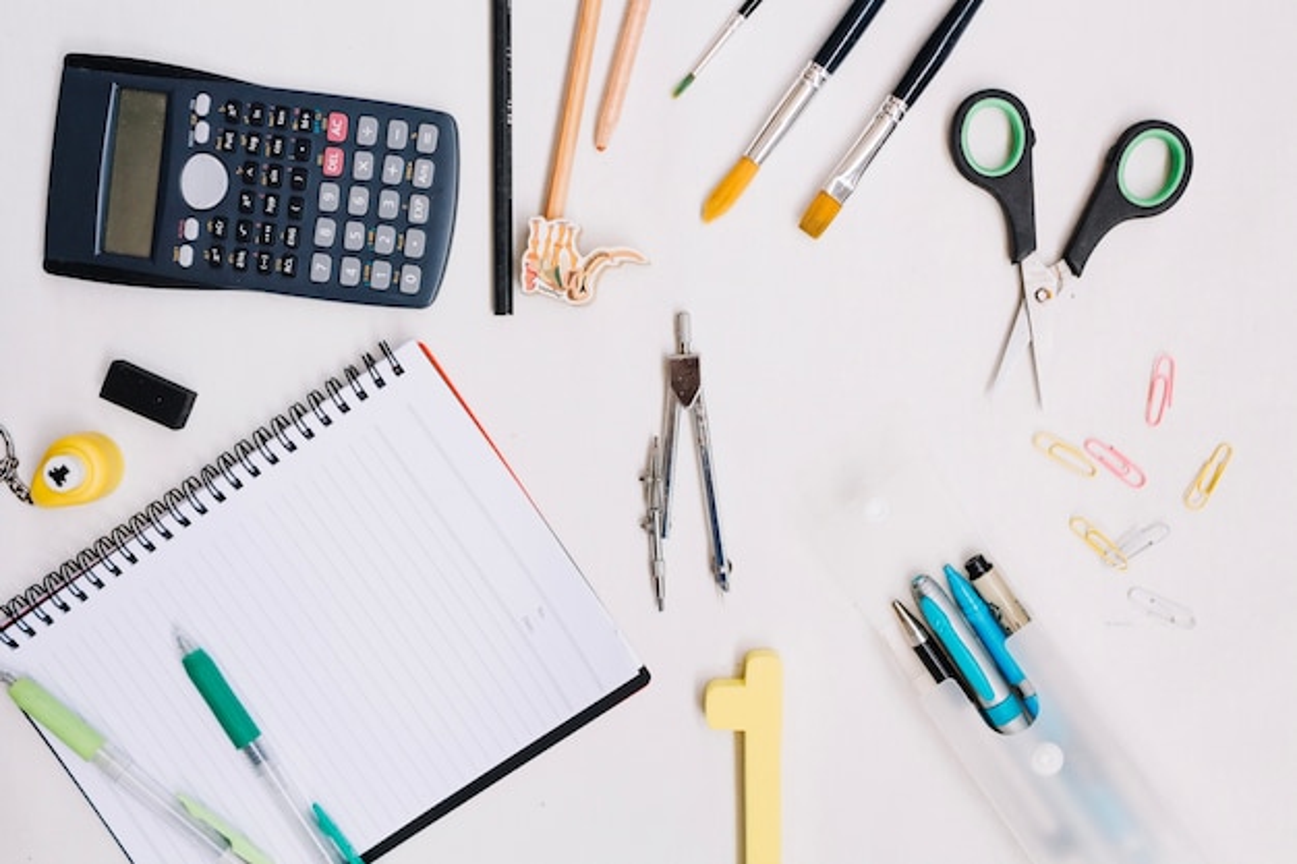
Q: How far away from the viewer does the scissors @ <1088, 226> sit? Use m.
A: The depth is 0.668 m.
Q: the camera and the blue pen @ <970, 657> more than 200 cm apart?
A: Nope.
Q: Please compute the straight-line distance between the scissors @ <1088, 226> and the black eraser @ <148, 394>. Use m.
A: Straight line: 0.373 m.
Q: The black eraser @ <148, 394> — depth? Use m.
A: It's 0.689 m away.
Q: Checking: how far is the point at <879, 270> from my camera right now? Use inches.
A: 26.8 in.
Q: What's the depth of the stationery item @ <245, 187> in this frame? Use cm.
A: 67.8 cm.
